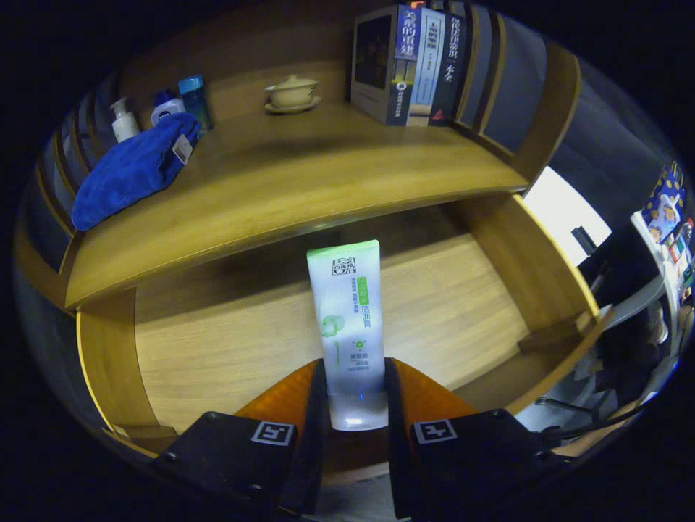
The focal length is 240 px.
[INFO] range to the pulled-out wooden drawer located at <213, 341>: 23 cm
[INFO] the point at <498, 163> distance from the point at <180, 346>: 47 cm
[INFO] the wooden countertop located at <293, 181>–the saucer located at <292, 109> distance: 23 cm
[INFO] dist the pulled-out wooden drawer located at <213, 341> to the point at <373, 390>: 20 cm
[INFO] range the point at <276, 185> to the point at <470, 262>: 26 cm
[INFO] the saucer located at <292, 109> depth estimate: 29 cm
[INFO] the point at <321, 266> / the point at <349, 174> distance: 11 cm
